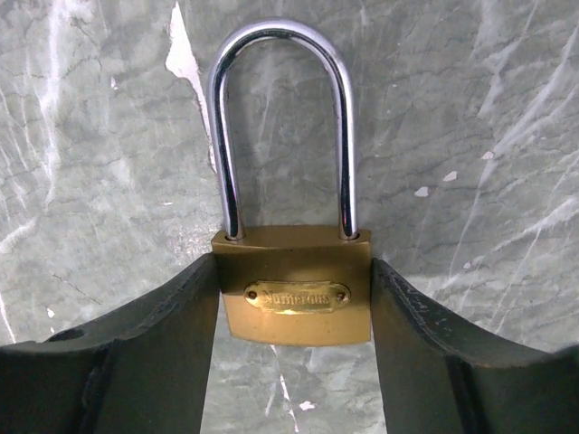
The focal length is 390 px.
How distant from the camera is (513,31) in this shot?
0.356 feet

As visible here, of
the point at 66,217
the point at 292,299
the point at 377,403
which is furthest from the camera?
the point at 377,403

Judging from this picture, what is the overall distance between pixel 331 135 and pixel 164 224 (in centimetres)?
7.4

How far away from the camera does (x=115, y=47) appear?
0.13m

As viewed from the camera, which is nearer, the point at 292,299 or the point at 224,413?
the point at 292,299

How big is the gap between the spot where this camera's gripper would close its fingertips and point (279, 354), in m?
0.05

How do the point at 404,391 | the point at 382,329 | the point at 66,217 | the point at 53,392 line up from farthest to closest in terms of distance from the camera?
the point at 66,217, the point at 382,329, the point at 404,391, the point at 53,392

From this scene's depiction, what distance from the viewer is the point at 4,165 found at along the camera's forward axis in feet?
0.51

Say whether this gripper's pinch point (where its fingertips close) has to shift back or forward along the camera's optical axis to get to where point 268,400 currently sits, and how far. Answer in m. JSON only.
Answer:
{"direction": "forward", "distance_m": 0.043}

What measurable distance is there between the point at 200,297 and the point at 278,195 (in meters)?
0.05

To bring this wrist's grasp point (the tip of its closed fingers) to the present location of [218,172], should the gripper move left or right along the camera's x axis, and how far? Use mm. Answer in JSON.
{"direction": "left", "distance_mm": 28}

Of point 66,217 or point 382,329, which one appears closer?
point 382,329

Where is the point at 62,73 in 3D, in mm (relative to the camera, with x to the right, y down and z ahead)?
(-76, -48, 135)

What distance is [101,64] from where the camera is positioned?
0.13m

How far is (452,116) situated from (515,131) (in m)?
0.02

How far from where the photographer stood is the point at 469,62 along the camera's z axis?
114 millimetres

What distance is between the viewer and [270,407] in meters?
0.20

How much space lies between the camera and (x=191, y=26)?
122 mm

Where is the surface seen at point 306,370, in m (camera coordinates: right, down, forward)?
(0.008, 0.071, 0.179)

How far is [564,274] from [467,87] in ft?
0.27

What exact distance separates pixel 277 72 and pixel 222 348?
0.405 feet

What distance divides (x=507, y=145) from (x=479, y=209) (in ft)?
0.08

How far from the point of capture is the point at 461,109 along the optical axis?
0.394 feet

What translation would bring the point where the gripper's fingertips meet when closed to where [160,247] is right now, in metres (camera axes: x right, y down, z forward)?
(-0.055, -0.006, 0.012)

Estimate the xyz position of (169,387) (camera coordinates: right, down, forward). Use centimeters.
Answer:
(-2.7, 3.8, 8.9)

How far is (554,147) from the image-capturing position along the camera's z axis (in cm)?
12.0

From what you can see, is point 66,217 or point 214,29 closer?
point 214,29
